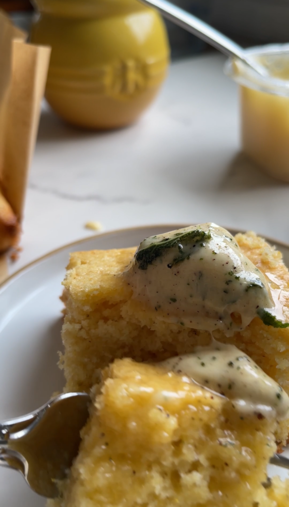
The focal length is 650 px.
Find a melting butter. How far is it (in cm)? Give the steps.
Location: (199, 279)
Endpoints: (133, 259), (272, 302)
Size in pixels = √((272 - 133)² + (302 - 259)²) = 145 px
Real size ≈ 3.8 cm
Distance = focal length · real size / size in pixels = 650 · 3.8 / 145 = 17.0 cm
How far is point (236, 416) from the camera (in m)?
0.16
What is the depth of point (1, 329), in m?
0.20
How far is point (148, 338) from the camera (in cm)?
17.9
